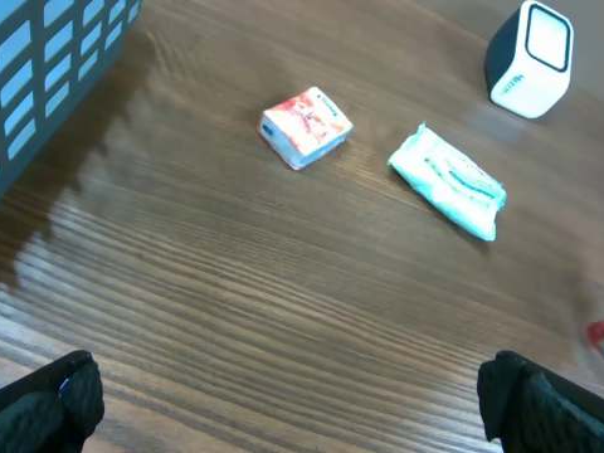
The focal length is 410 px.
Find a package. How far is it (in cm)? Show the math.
Position in the image: (439, 171)
Endpoints: (404, 143), (495, 218)
Size in pixels = √((495 − 404)² + (218 − 143)²) = 118 px
Actual size ≈ 11.1 cm
Depth = focal length × actual size ÷ size in pixels = 410 × 11.1 ÷ 118 = 38.6 cm
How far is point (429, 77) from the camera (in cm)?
51.5
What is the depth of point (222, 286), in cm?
28.5
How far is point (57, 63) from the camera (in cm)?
22.3
